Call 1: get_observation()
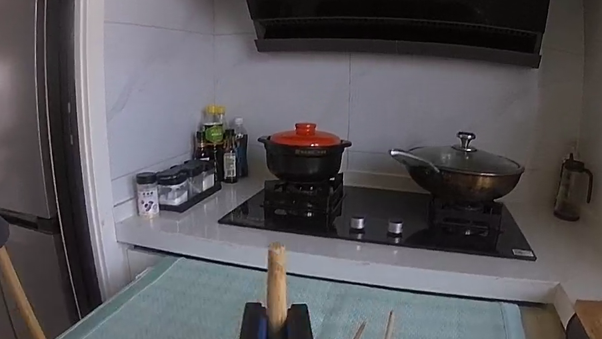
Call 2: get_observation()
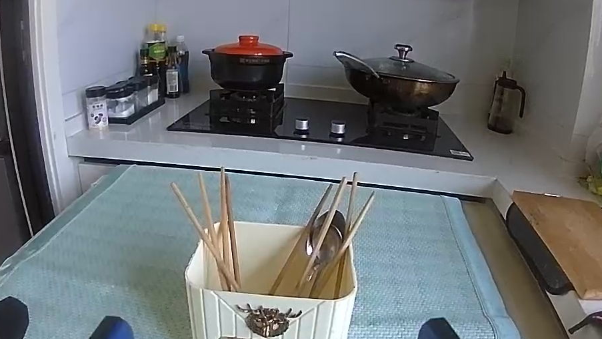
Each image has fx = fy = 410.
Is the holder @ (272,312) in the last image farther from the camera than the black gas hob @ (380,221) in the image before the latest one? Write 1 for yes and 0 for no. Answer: 0
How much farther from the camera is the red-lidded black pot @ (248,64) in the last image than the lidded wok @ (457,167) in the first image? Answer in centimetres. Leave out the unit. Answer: 17.2
